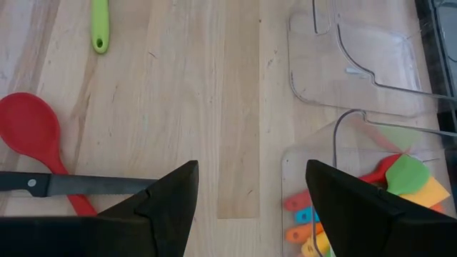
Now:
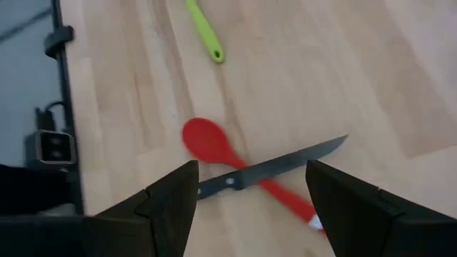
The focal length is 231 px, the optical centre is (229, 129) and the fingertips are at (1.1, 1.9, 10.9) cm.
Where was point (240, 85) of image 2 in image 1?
[108, 86]
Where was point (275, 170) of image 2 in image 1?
[94, 189]
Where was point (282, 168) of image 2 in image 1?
[102, 190]
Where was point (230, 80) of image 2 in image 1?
[101, 75]
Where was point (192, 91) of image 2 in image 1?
[48, 62]
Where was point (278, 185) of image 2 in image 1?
[90, 205]
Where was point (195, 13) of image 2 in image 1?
out of view
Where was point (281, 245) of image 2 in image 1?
out of view
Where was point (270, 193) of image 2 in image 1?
[74, 210]
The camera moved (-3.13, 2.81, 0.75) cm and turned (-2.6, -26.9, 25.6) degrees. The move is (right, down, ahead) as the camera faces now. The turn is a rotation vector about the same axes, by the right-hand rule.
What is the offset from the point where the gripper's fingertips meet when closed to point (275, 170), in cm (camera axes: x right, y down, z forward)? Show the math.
Same point in image 1: (94, 189)
Lens distortion: small
Without the rotation = (94, 189) rotated by (2.6, 26.9, -25.6) degrees = (244, 196)
Shift in x = 244 - 275 = -31 px
Pixels from centre = 244 - 229 = 15 px
Depth = (focal length × move right - pixels from centre × move ahead) / shift = (231 × (-3.13) - 15 × 0.75) / (-31) = (-723.03 - 11.25) / (-31) = -734.28 / (-31) = 23.7 cm
Right of the camera = (x - centre x) × depth / focal length = (275 - 229) × 23.7 / 231 = 4.7 cm
Down from the camera = (y - centre y) × depth / focal length = (170 - 129) × 23.7 / 231 = 4.2 cm
From the fingertips = (right, down, depth) - fingertips = (4.7, 4.2, 23.7) - (1.1, 1.9, 10.9) = (3.6, 2.3, 12.8) cm
Between the fingers? no
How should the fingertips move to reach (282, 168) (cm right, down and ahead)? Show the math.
Same point in image 1: (102, 190)
Lens distortion: small
Without the rotation = (102, 190) rotated by (2.6, 26.9, -25.6) degrees = (250, 194)
Shift in x = 250 - 282 = -32 px
Pixels from centre = 250 - 229 = 21 px
Depth = (focal length × move right - pixels from centre × move ahead) / shift = (231 × (-3.13) - 21 × 0.75) / (-32) = (-723.03 - 15.75) / (-32) = -738.78 / (-32) = 23.1 cm
Right of the camera = (x - centre x) × depth / focal length = (282 - 229) × 23.1 / 231 = 5.3 cm
Down from the camera = (y - centre y) × depth / focal length = (168 - 129) × 23.1 / 231 = 3.9 cm
From the fingertips = (right, down, depth) - fingertips = (5.3, 3.9, 23.1) - (1.1, 1.9, 10.9) = (4.2, 2.0, 12.2) cm
Between the fingers? no
